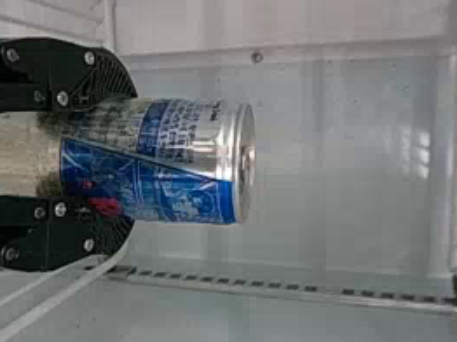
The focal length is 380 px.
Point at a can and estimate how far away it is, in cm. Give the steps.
Position in the image: (152, 157)
Opposite edges: (94, 204), (97, 106)
Apparent size = sqrt((97 - 94)^2 + (204 - 106)^2) = 98 px
True size ≈ 4.0 cm
Distance from the camera = focal length * true size / apparent size = 380 * 4.0 / 98 = 15.5 cm
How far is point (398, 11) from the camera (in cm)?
27.1
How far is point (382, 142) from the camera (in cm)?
30.3
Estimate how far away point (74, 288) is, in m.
0.280
